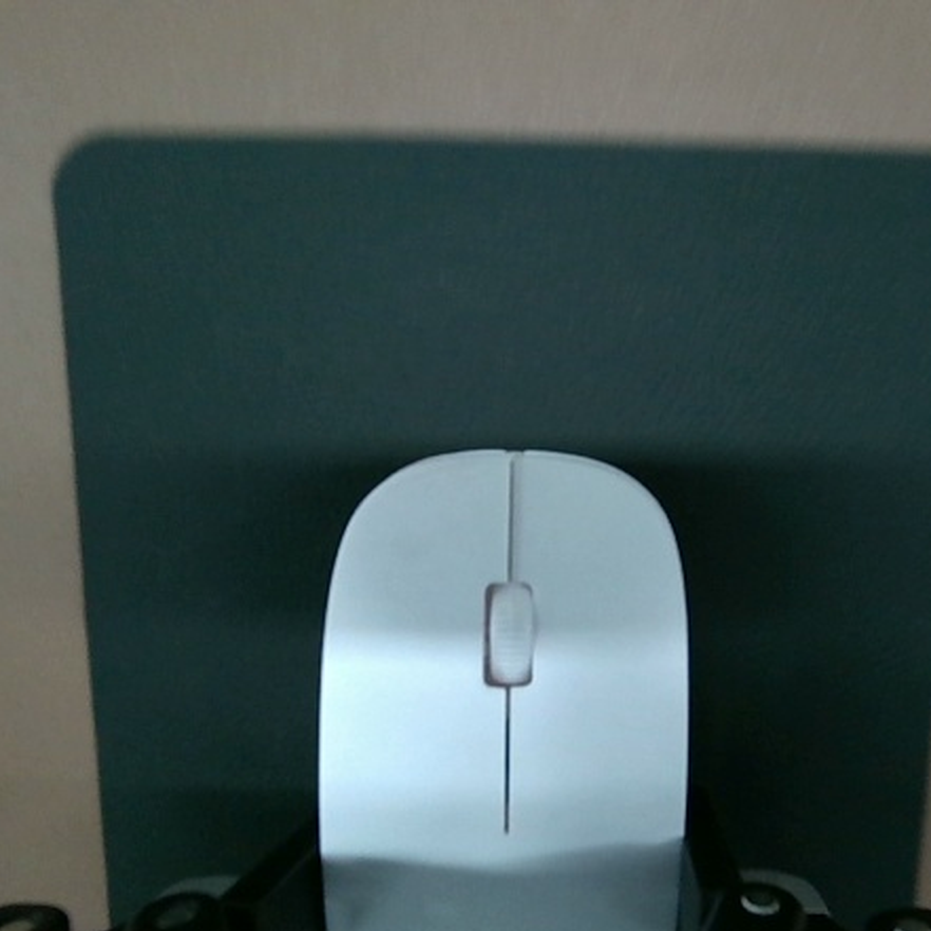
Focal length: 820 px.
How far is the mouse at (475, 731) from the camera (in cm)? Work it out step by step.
Real span ≈ 5.5 cm
Edges: (319, 731), (687, 731)
Span in the image = 687 − 319 = 368 px
Distance from the camera = focal length × real span / span in the image = 820 × 5.5 / 368 = 12.3 cm
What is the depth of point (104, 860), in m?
0.162
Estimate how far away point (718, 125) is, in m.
0.142
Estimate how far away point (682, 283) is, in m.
0.145
